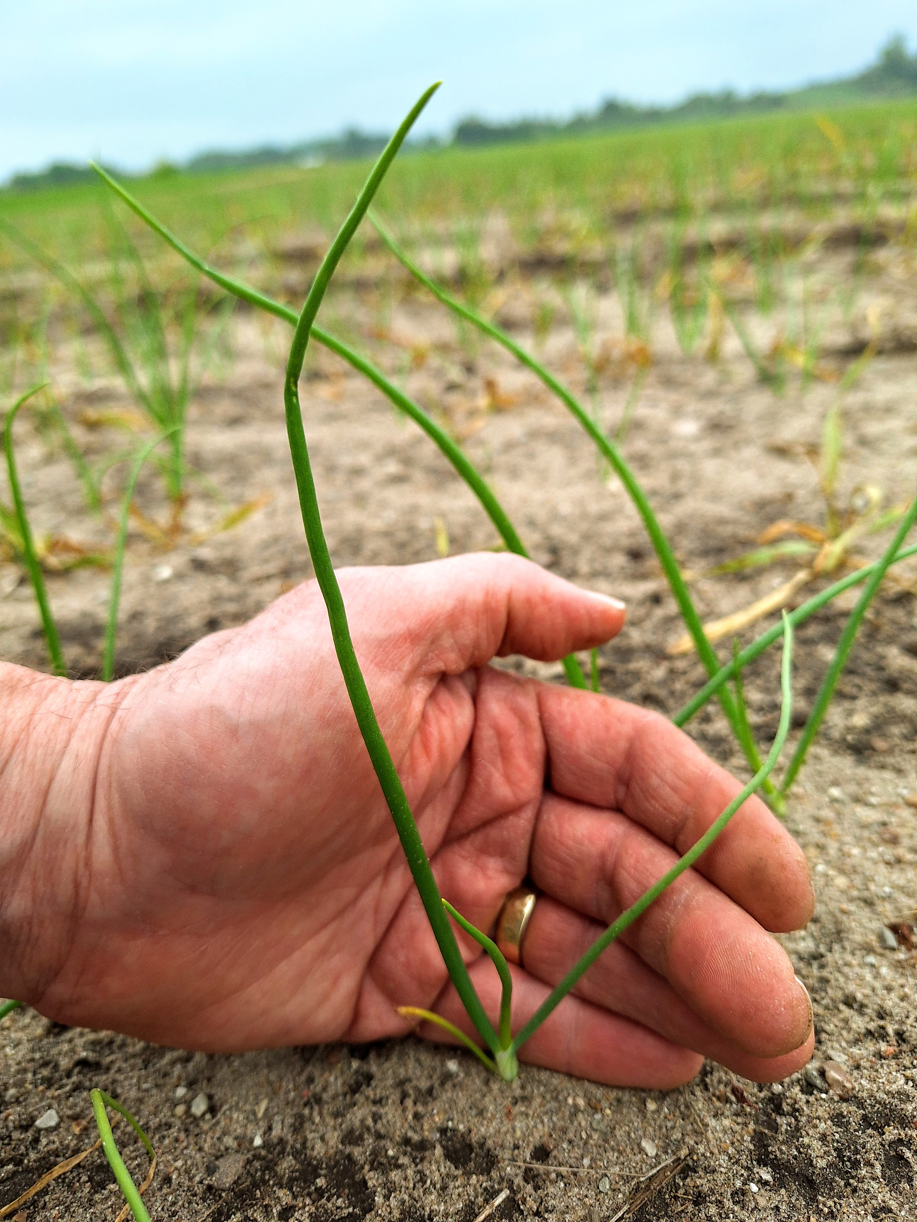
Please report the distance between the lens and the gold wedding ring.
261 mm
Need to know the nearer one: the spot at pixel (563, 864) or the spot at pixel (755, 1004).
the spot at pixel (755, 1004)
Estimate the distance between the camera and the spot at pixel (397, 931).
257 mm
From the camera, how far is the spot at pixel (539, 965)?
258 mm
